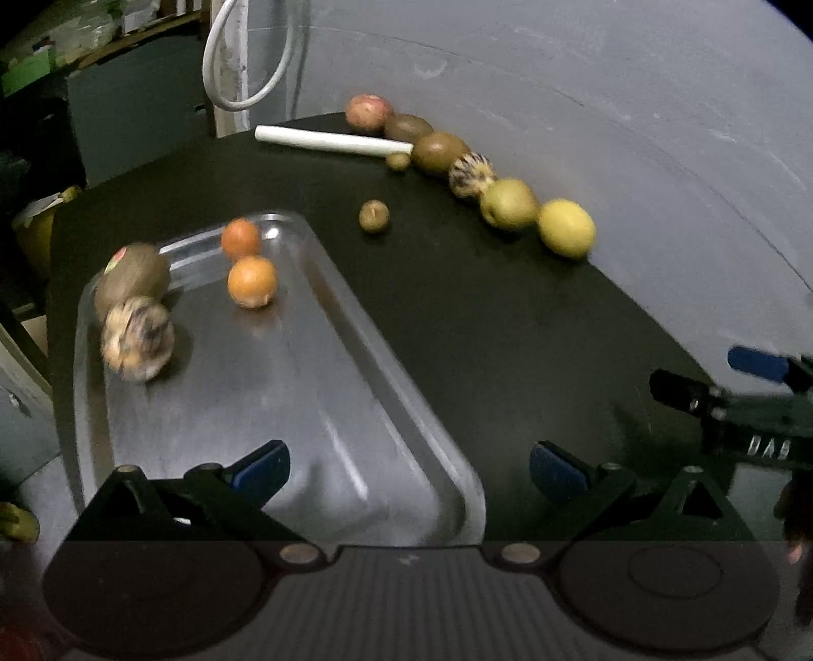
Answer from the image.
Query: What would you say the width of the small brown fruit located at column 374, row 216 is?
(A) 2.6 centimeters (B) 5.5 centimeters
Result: A
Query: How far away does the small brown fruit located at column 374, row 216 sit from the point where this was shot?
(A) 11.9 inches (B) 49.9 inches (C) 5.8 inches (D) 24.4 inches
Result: A
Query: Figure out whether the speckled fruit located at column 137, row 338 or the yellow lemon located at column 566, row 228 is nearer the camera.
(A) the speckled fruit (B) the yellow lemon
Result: A
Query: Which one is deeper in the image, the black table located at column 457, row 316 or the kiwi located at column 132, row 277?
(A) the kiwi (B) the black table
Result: B
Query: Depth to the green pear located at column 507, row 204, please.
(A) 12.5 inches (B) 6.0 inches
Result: A
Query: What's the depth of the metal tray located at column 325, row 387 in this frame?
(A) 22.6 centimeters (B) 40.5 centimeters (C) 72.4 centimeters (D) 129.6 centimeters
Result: A
